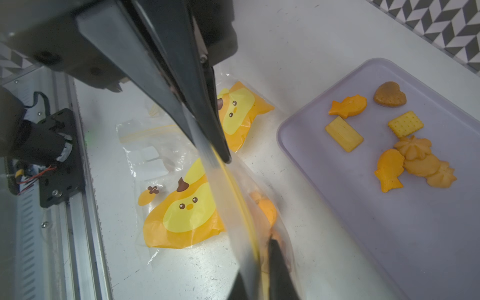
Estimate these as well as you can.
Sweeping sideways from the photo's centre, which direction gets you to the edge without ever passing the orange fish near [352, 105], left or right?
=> Left
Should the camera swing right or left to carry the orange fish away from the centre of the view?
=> Left
